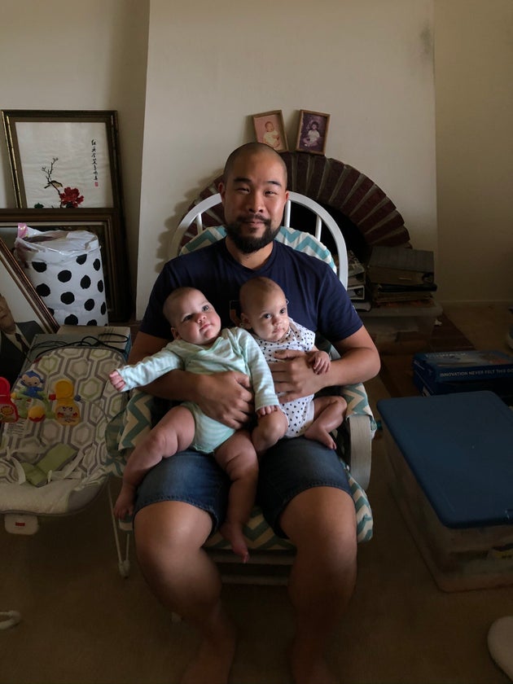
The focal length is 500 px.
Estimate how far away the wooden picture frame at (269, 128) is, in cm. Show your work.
Endpoints: (269, 111), (277, 152)
True size ~ 20.3 cm
Apparent size = sqrt((277 - 269)**2 + (152 - 111)**2) = 42 px
Distance = focal length * true size / apparent size = 500 * 20.3 / 42 = 241.7 cm
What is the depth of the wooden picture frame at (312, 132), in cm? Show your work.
Endpoints: (315, 111), (309, 152)
True size ~ 20.6 cm
Apparent size = sqrt((315 - 309)**2 + (152 - 111)**2) = 41 px
Distance = focal length * true size / apparent size = 500 * 20.6 / 41 = 251.2 cm
